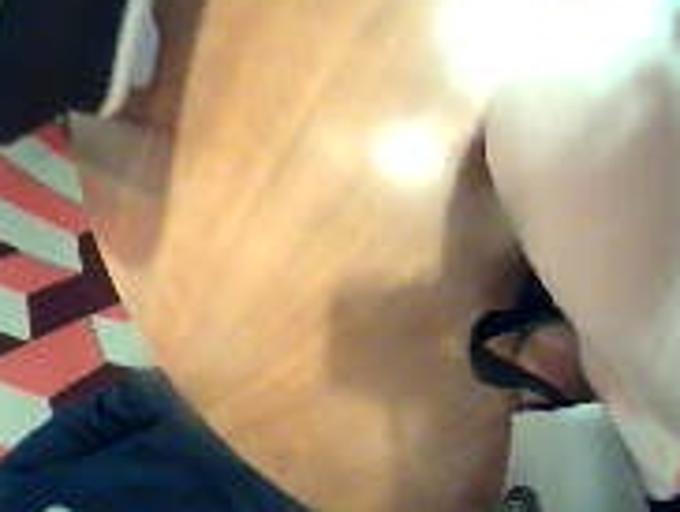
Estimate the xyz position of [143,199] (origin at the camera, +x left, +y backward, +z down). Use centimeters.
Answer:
(11.7, -14.6, -3.3)

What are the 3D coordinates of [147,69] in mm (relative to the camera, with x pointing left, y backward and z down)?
(98, -111, -99)

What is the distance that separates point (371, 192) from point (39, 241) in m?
1.772

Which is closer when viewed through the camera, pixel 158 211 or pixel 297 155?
pixel 297 155

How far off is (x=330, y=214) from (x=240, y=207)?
0.140ft

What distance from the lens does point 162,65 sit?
0.116 m

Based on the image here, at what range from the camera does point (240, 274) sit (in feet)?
0.429

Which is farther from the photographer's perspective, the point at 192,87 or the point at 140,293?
the point at 140,293

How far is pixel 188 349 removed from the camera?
16.5cm

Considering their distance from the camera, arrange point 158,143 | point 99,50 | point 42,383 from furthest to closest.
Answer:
point 42,383, point 158,143, point 99,50

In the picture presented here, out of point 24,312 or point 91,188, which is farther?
point 24,312

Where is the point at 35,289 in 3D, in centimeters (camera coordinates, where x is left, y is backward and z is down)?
(135.4, -86.0, 19.9)

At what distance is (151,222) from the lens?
14.8 cm

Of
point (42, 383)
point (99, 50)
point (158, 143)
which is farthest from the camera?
point (42, 383)

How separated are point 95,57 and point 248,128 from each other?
0.275 ft

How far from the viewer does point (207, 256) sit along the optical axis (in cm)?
13.7

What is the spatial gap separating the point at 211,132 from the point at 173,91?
3.7 centimetres

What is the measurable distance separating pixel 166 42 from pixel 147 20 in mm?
17

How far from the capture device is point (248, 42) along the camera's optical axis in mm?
97

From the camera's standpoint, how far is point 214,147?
117 millimetres

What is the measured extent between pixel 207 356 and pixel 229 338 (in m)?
0.030

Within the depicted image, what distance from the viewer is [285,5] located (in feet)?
0.286

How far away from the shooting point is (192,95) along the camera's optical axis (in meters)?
0.114
